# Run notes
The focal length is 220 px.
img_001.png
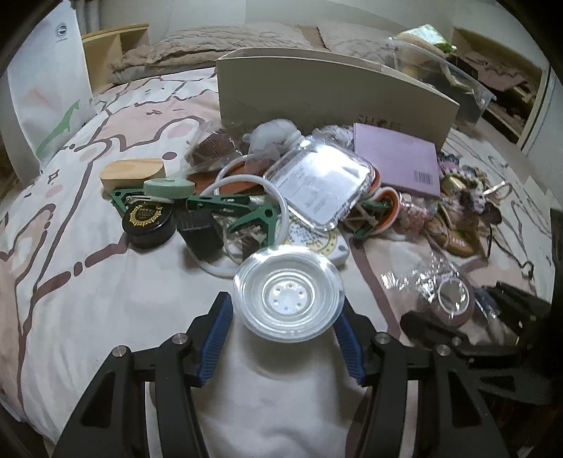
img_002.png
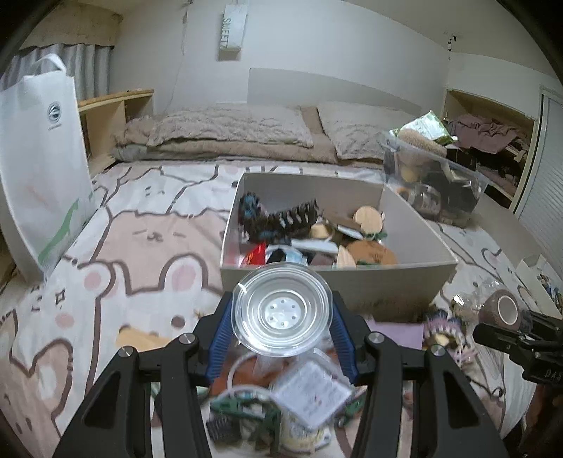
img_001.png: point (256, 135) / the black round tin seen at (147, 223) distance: 0.12 m
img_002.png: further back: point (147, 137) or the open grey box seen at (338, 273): point (147, 137)
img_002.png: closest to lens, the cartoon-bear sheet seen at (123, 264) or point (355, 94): the cartoon-bear sheet seen at (123, 264)
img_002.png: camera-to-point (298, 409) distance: 0.17 m
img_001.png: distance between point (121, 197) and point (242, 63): 0.18 m
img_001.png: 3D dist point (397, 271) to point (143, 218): 0.21 m
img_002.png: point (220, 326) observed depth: 0.09 m
